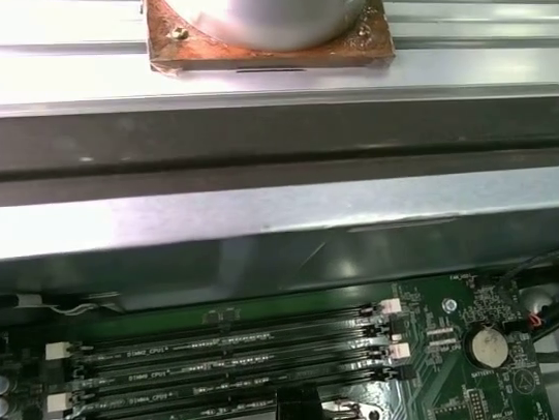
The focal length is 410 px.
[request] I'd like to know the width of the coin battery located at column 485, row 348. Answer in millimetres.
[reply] Roughly 23 mm
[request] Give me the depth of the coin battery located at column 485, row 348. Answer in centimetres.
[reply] Roughly 21 cm
